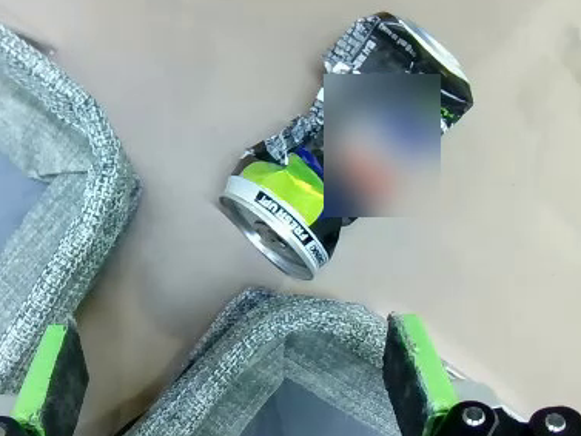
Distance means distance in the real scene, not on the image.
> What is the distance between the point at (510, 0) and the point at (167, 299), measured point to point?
27.3cm
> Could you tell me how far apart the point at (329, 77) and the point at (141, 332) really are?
14.7cm
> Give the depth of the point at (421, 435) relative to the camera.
10.6cm
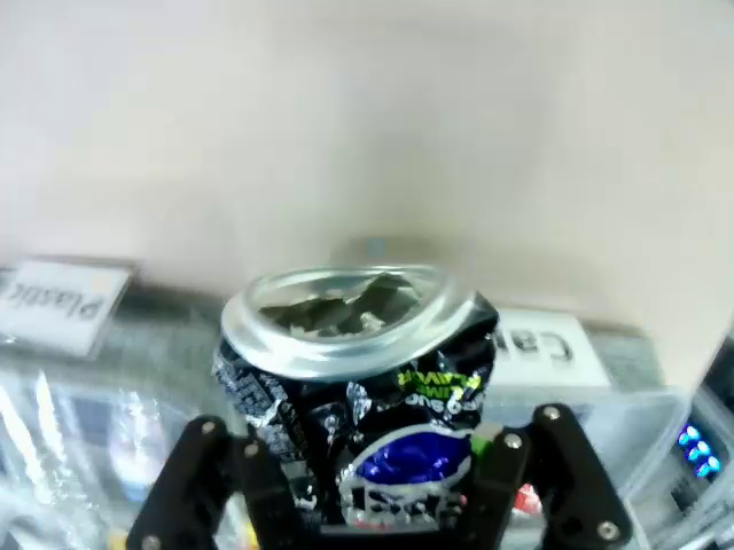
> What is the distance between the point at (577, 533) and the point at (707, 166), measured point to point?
30.6cm
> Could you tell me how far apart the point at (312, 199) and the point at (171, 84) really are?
11.5cm
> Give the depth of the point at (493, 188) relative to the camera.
24.5cm
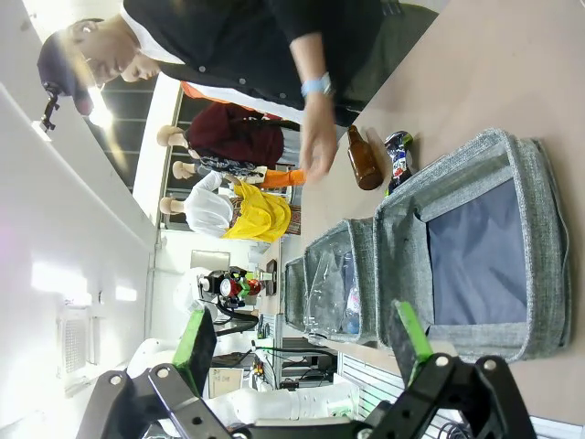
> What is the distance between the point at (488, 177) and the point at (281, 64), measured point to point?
53.6cm
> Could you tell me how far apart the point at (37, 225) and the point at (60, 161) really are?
63.7cm
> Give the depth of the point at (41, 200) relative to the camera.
207.4cm
